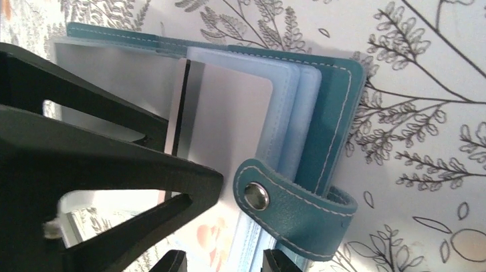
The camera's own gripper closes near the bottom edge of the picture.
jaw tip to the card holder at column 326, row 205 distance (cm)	3.8
